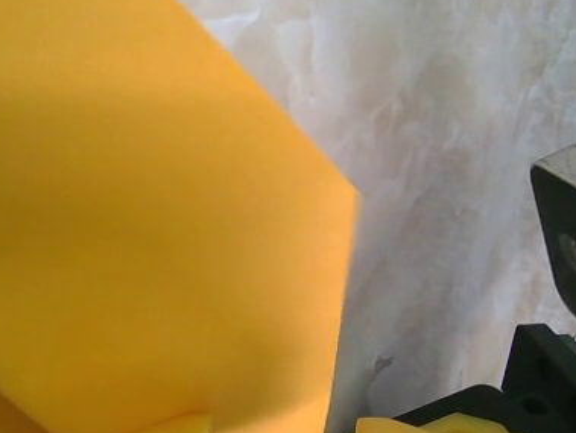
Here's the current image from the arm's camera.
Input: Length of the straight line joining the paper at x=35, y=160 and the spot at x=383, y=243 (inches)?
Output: 4.3
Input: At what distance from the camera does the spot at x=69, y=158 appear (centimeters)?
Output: 6.7
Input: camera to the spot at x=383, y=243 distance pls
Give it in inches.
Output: 6.3
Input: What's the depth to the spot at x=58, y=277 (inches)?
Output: 2.7
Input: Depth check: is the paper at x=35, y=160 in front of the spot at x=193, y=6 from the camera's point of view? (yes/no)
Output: Yes
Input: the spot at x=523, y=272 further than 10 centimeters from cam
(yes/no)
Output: Yes
